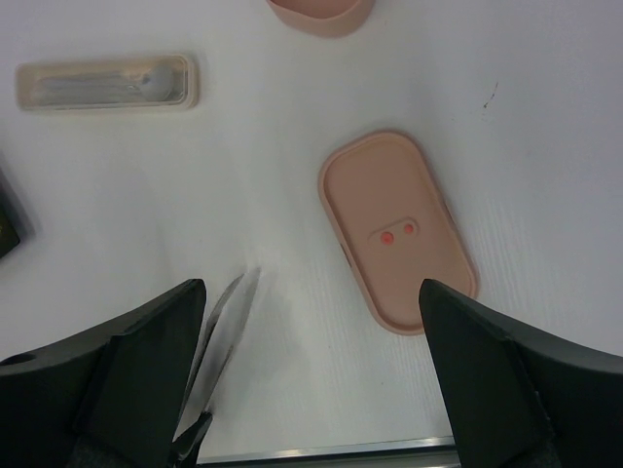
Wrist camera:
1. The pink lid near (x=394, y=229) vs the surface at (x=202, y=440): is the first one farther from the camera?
No.
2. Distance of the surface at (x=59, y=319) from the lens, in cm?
I'd estimate 44.0 centimetres.
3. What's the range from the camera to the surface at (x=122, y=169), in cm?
40.6 centimetres.
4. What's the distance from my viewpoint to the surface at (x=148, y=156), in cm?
The surface at (x=148, y=156) sits about 39.9 centimetres away.
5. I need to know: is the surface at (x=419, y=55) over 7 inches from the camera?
Yes.
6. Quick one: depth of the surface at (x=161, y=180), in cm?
Looks like 39.8 centimetres.
